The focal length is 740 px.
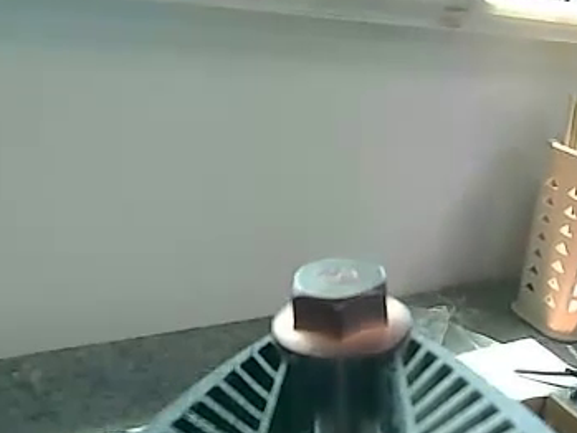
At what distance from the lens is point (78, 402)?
18.80 inches

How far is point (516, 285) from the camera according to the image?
0.739 m

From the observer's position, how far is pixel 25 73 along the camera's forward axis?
0.460 meters

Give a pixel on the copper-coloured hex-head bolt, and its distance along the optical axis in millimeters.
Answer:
(339, 309), 111 millimeters

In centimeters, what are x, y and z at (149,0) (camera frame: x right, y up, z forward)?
(-8.5, 13.4, 47.6)

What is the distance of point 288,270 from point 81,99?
214mm

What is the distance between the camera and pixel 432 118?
62.1 centimetres

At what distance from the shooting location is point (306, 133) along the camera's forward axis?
22.34 inches

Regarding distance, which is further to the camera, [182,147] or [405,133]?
[405,133]

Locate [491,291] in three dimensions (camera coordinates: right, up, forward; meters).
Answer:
(0.201, -0.074, 0.720)

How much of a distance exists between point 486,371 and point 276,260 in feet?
0.610

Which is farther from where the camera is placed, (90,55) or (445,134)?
(445,134)

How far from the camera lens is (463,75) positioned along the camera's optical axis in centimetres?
62.0

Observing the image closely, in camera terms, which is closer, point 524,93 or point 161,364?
point 161,364

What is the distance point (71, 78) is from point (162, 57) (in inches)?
2.29

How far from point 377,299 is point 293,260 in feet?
1.619

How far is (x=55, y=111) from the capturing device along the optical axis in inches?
18.72

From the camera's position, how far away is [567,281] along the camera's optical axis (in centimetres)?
62.1
